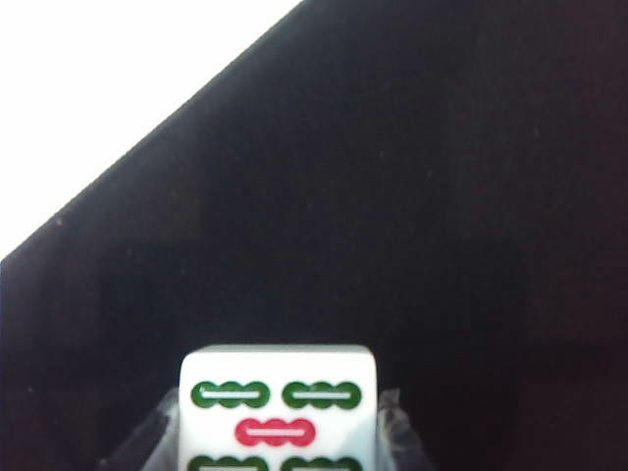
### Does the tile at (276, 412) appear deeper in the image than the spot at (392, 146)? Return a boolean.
False

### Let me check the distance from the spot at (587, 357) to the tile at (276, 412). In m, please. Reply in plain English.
My estimate is 0.090 m.

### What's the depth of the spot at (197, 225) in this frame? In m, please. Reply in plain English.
The spot at (197, 225) sits about 0.123 m away.

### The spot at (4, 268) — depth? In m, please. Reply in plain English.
It's roughly 0.123 m from the lens.

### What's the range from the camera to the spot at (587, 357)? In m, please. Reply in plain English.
It's 0.127 m away.

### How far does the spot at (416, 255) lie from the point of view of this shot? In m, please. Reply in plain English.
It's 0.125 m away.

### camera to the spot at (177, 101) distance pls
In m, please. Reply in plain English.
The spot at (177, 101) sits about 0.124 m away.

